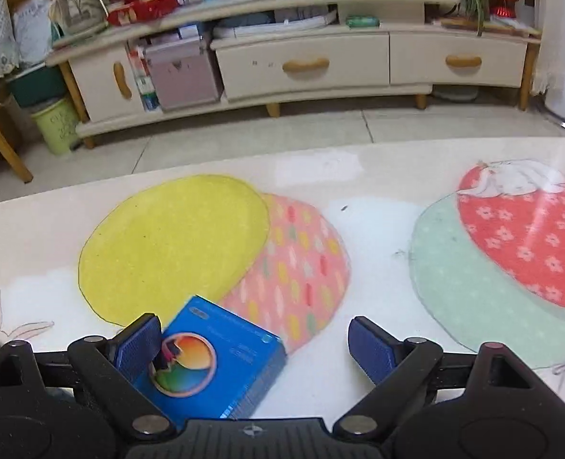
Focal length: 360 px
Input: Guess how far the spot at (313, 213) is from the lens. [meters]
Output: That's 0.210 meters.
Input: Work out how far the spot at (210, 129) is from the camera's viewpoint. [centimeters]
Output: 118.4 centimeters.
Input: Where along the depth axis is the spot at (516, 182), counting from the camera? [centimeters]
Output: About 20.6 centimeters from the camera.
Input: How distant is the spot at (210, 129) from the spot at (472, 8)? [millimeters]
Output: ~997 millimeters
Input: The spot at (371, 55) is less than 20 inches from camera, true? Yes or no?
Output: No
